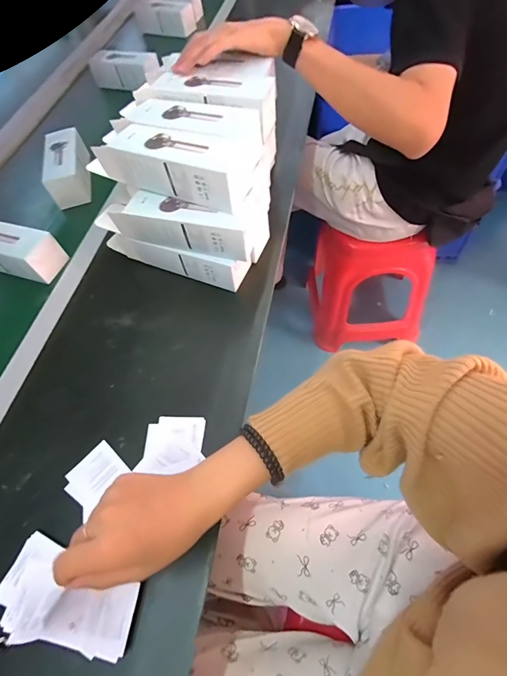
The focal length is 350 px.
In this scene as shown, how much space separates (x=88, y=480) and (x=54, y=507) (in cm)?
4.1

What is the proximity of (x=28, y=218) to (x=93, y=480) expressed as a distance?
71.1 cm

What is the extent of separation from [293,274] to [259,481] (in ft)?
3.87

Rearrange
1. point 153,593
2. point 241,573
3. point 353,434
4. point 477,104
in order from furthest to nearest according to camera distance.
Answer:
point 477,104 > point 241,573 > point 153,593 > point 353,434

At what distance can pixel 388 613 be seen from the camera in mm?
399

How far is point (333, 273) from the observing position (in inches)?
41.27

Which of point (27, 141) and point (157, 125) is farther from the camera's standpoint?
point (27, 141)

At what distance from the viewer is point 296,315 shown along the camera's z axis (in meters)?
1.31

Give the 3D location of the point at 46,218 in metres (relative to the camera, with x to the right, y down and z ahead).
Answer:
(-0.512, -0.295, 0.865)

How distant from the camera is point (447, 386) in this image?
0.26 m

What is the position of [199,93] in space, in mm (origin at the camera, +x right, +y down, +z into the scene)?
(-73, -329, 470)

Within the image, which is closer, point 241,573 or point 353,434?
point 353,434

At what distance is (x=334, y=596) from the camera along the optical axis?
17.62 inches

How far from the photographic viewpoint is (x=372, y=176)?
0.78 m

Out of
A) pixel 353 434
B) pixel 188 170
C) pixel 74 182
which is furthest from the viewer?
pixel 74 182

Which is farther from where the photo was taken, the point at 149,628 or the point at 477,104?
the point at 477,104

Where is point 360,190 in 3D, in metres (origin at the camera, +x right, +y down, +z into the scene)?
(0.242, -0.333, 0.789)

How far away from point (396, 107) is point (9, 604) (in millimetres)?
739

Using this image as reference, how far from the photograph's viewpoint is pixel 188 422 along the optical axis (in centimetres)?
42.3

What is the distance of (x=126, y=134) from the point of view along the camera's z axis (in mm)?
432

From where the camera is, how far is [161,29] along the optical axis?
101.3cm

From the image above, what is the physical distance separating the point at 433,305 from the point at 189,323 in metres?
1.13

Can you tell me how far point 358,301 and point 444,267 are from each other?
342 mm
